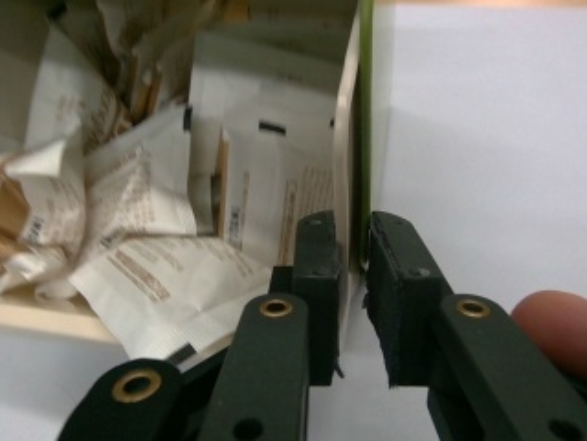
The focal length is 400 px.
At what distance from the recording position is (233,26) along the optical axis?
5.47 inches

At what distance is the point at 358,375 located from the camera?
0.153 metres

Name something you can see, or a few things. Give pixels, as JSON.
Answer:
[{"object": "sachets", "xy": [151, 276]}]

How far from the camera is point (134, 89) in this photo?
0.159m

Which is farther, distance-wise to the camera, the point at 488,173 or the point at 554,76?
the point at 554,76

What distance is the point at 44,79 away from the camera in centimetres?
14.9

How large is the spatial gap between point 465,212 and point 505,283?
0.040m

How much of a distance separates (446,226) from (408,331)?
12.4 cm

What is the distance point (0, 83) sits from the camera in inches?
5.09

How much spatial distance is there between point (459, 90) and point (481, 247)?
113 mm

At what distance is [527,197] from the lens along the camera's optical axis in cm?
18.7

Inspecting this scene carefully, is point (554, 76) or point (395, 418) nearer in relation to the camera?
point (395, 418)

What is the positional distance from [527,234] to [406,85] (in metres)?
0.124

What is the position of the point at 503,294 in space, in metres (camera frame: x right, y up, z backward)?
(0.088, -0.031, -0.161)

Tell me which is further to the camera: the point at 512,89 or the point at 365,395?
the point at 512,89

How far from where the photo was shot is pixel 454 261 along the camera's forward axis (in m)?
0.174

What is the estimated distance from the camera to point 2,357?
0.606 ft

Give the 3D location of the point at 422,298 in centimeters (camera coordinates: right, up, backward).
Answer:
(2.4, -1.4, -7.2)
